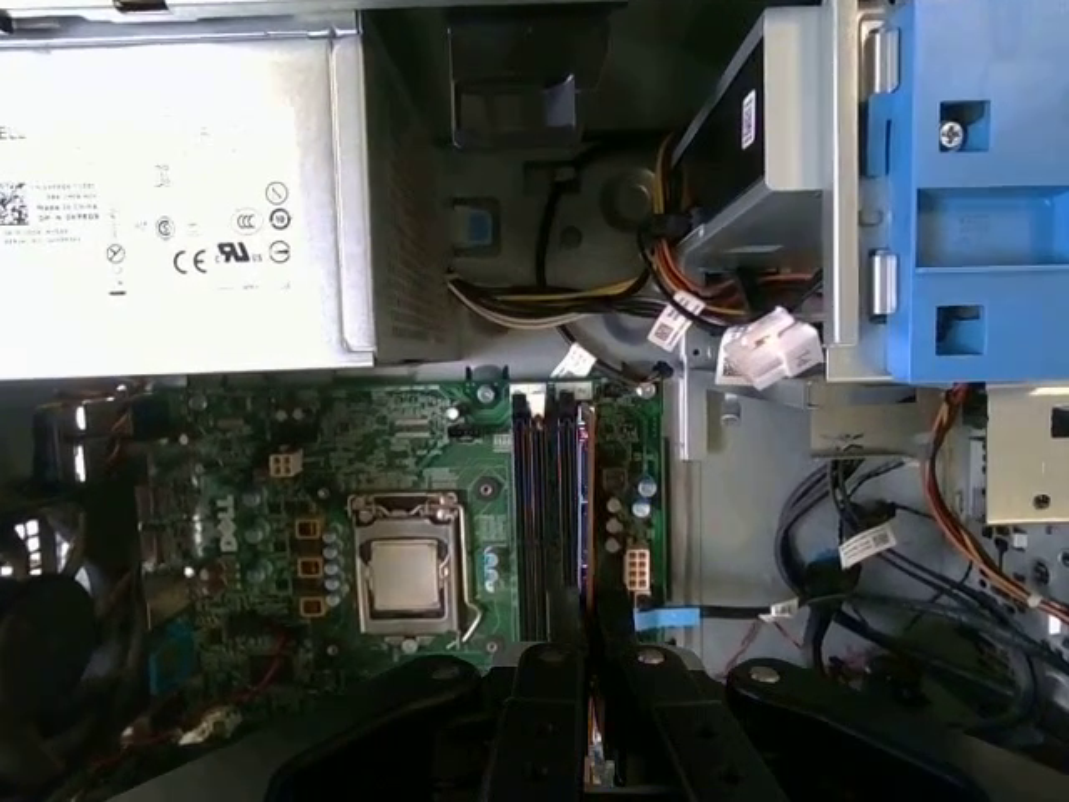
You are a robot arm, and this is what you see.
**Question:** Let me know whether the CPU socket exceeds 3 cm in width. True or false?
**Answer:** True.

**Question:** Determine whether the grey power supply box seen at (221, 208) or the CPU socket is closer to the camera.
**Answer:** The grey power supply box.

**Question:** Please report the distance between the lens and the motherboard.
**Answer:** 30.4 cm.

